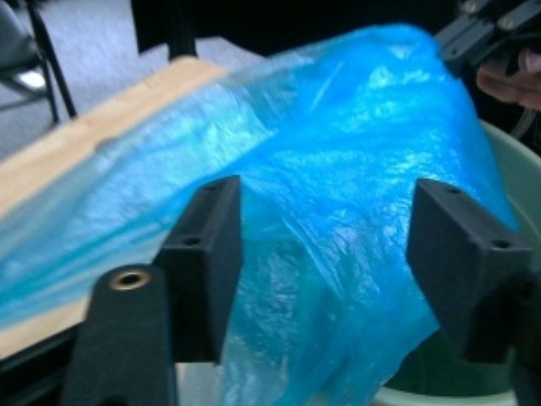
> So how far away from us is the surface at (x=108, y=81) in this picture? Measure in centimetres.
164.6 centimetres
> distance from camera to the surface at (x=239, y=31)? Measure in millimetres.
1510 millimetres
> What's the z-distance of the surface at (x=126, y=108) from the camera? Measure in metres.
0.571 metres
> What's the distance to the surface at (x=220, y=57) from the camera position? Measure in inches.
68.9 inches
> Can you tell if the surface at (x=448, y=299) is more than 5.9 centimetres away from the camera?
Yes
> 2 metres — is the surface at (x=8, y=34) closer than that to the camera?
Yes
